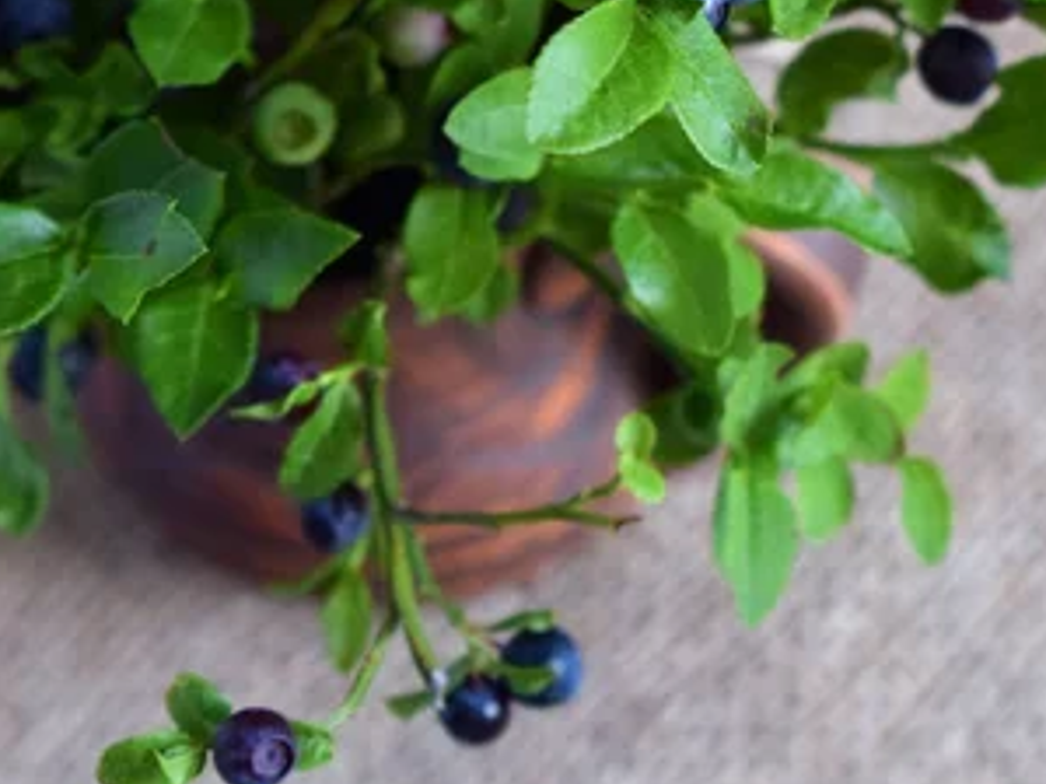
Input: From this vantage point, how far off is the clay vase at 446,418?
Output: 18.8 inches.
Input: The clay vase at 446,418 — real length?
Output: 3.8 inches.
